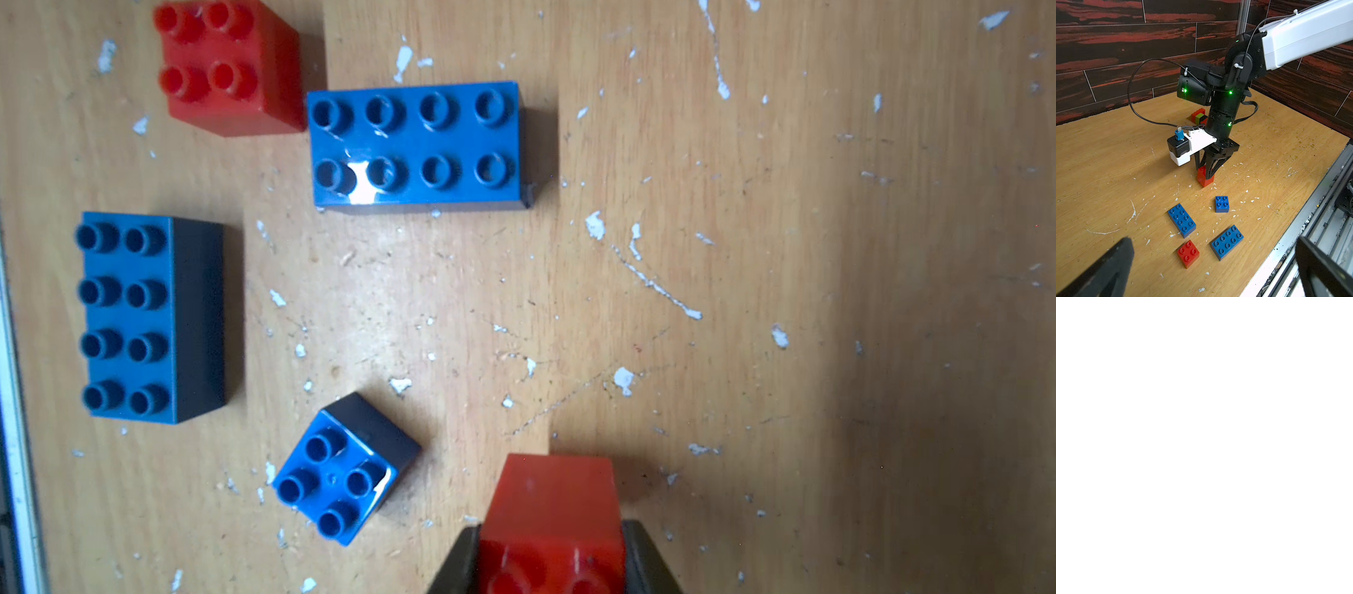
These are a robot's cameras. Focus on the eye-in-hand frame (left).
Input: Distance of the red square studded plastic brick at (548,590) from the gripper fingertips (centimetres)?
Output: 1.1
